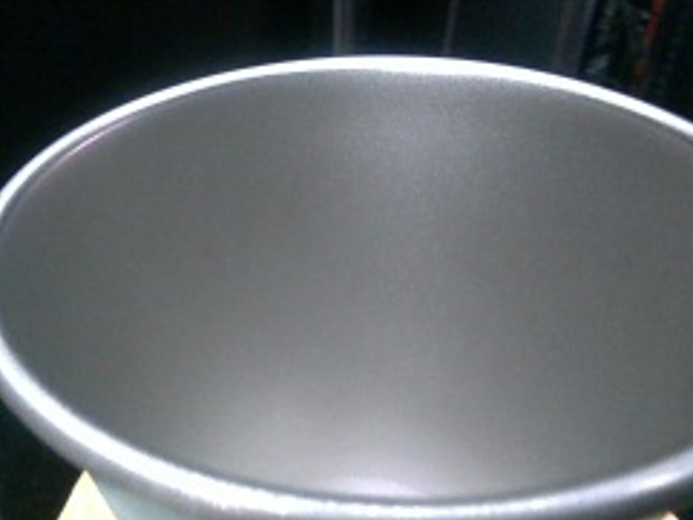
### Give the 3D distance separating the spot at (487,12) and the spot at (196,53).
1. 63cm
2. 30cm
1

### How far is the spot at (191,47) from me, looking through this camera?
1. 120cm
2. 222cm
1

### what depth is the spot at (67,107) at
1. 107cm
2. 229cm
1

### In this picture, how far from the camera is the spot at (631,38)?
1. 106cm
2. 188cm
3. 34cm
4. 60cm
2

### Could you estimate how far the spot at (487,12) is from the camera?
1. 286cm
2. 139cm
3. 589cm
4. 68cm
2

### Find the depth of the spot at (553,30).
1. 230cm
2. 403cm
3. 75cm
4. 131cm
4

